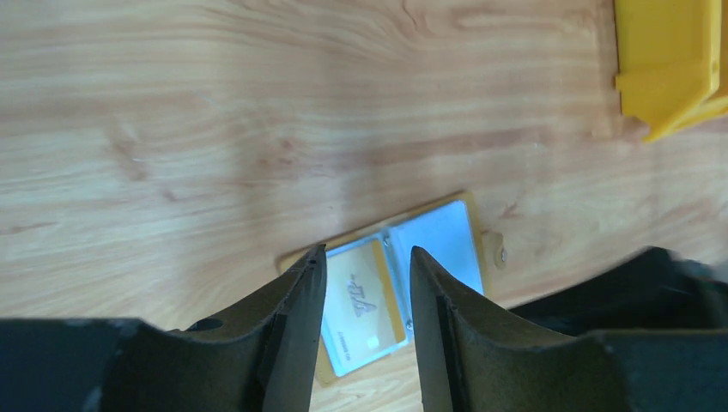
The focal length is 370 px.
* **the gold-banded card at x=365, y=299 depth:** 26.9 centimeters
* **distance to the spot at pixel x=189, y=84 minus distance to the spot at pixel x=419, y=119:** -5.7 centimeters
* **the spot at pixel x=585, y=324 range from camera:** 17.1 centimeters
